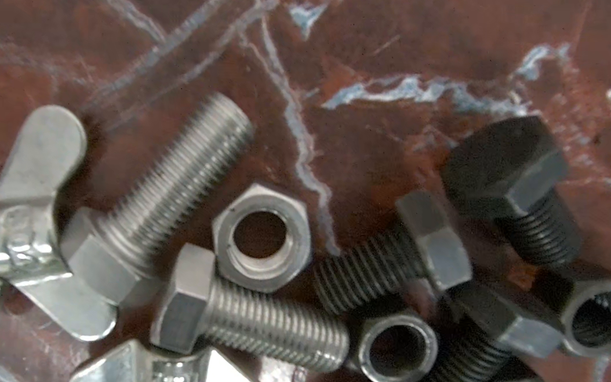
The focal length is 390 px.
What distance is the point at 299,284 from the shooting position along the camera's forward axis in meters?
0.110

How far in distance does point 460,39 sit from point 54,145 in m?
0.100

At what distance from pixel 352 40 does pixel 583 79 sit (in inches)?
2.25

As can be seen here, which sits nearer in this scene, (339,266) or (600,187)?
(339,266)

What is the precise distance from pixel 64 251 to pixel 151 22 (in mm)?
55

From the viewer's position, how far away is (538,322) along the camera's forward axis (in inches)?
3.93

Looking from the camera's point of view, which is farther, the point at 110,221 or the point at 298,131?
the point at 298,131

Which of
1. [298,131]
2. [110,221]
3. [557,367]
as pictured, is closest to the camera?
[110,221]

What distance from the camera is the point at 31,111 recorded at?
0.293 ft

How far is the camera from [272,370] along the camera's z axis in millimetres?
114

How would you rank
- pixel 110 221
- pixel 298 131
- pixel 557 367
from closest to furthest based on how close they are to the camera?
pixel 110 221 → pixel 298 131 → pixel 557 367

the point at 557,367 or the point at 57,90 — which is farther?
the point at 557,367

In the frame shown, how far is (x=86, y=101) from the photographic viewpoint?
92mm

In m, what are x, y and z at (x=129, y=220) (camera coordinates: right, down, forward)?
(-0.040, 0.006, 0.083)

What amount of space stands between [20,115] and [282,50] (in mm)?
68

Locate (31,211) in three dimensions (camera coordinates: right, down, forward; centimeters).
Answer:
(-6.4, 0.4, 8.0)

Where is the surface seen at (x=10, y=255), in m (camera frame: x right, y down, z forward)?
(-0.068, 0.014, 0.078)

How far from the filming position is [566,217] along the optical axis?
0.350ft

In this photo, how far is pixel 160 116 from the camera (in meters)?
0.096

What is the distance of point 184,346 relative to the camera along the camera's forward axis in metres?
0.084

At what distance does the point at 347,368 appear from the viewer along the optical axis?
4.61 inches

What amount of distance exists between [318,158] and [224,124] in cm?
2.9

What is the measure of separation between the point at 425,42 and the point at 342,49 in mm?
20
